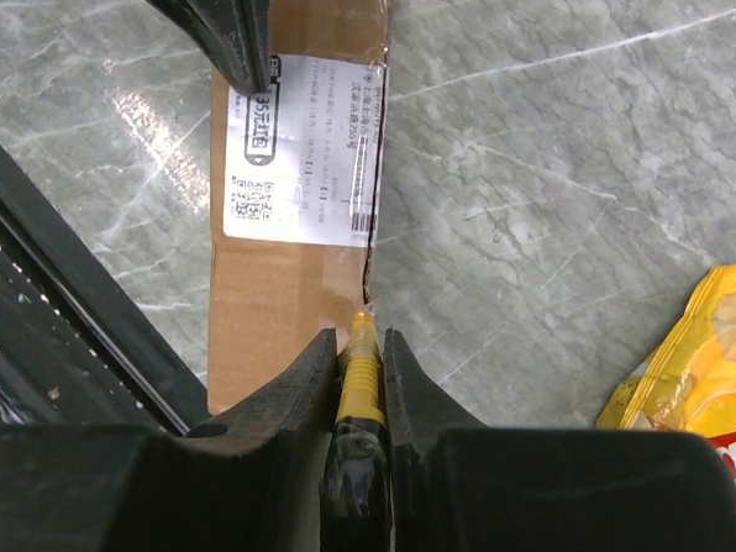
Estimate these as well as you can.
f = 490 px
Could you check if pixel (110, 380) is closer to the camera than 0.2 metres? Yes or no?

No.

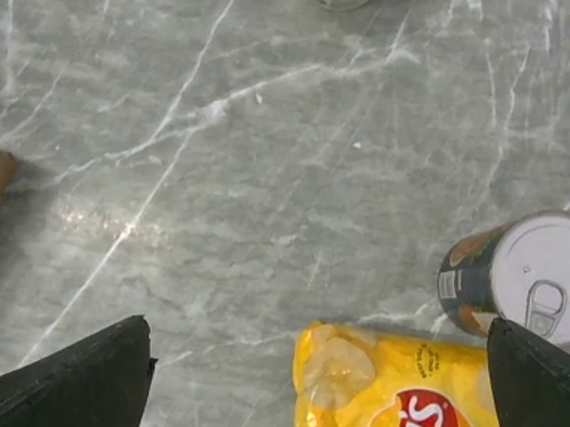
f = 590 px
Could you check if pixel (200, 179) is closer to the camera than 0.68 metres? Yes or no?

Yes.

